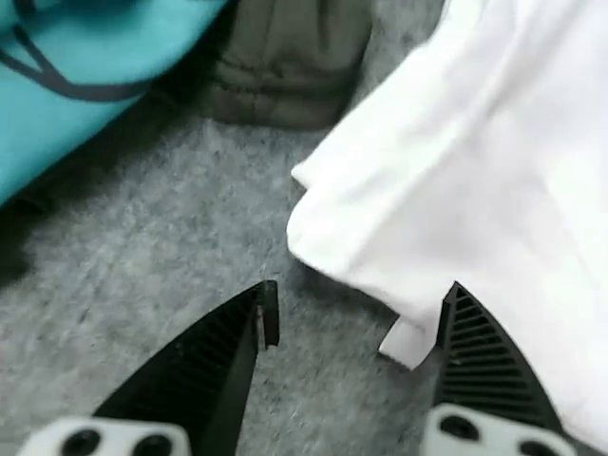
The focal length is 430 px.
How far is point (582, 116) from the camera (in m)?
0.152
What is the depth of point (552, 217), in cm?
15.7
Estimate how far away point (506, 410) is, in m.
0.080
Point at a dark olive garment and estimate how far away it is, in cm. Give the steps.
Location: (285, 57)
Edges: (213, 65), (359, 65)
Apparent size = 359 - 213 = 146 px
Real size: about 4.3 cm
Depth = focal length * real size / apparent size = 430 * 4.3 / 146 = 12.7 cm
